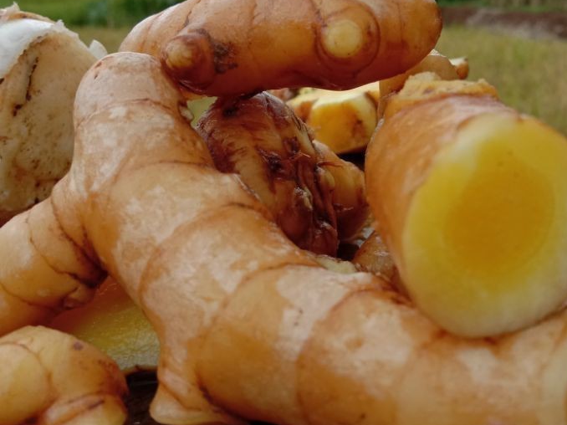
Operator: The point at (74,278) is how far from the ginger root at (291,34)? Measure in cm.
Robot: 6.0
Operator: Depth reading at the ginger root at (291,34)? Measure in cm.
Robot: 22.2
Operator: Along the viewing direction, how far away is the point at (488,208)? Measure in cm.
Robot: 17.4
Operator: What's the range from the camera to the point at (44,401)? Measure in cm.
Robot: 19.7
Operator: the camera and the point at (279,300) less than 40 centimetres apart?
Robot: yep
Operator: Give the depth of the point at (74,278) relative to the camera. Measure in cm.
Robot: 21.9
